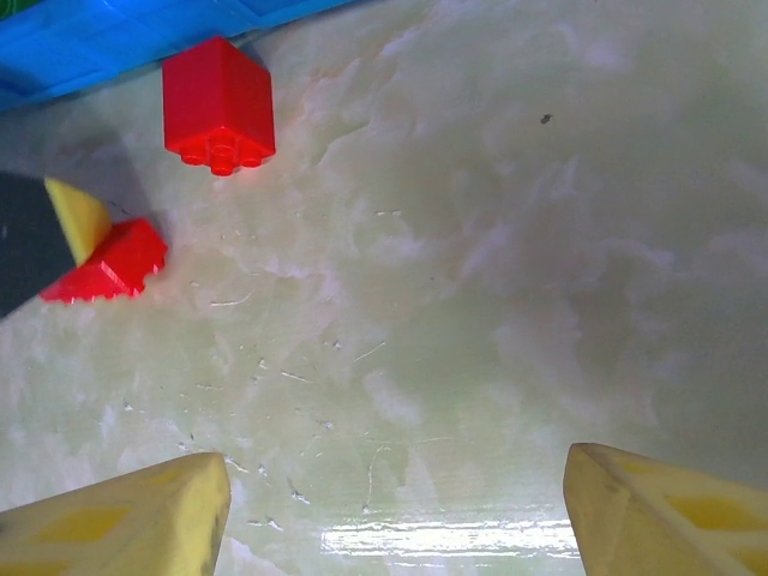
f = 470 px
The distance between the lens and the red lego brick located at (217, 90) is 7 inches.
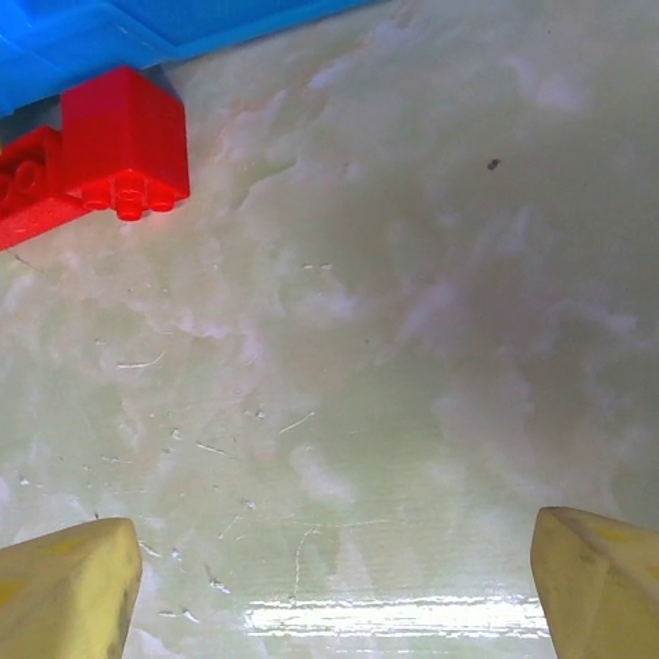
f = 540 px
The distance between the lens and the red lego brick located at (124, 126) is 7 inches.
